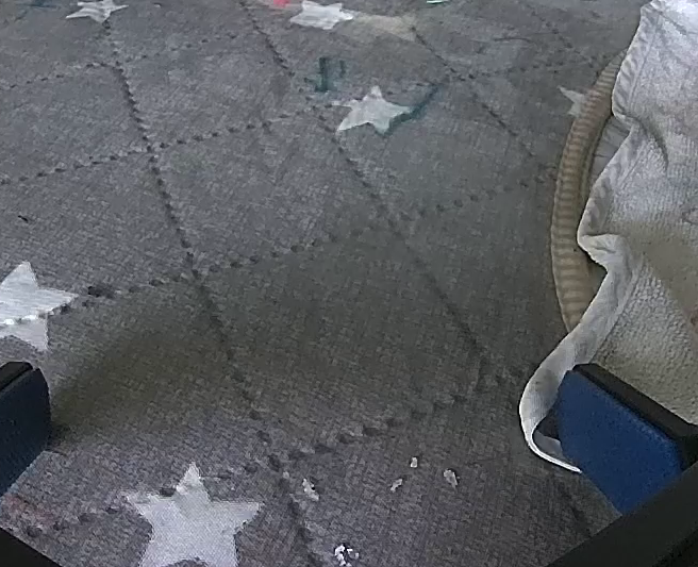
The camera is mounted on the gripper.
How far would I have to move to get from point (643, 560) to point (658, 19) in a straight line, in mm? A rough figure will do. 274mm.
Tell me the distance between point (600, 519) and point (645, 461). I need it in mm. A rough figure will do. 40mm.
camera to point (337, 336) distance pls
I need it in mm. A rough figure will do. 174mm.
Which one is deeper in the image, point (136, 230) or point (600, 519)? Point (136, 230).
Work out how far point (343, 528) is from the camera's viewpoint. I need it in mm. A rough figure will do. 140mm.
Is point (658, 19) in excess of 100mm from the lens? Yes.
